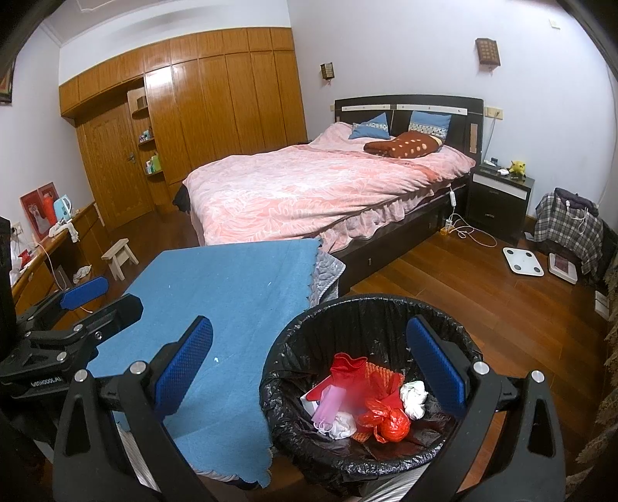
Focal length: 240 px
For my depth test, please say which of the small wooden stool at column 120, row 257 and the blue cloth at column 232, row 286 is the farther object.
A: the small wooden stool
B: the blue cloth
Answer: A
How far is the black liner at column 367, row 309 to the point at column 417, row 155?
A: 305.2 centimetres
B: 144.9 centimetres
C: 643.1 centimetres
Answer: B
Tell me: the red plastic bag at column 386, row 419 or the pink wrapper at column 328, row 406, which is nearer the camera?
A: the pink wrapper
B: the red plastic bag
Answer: B
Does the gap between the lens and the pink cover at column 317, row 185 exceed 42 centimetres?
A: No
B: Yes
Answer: B
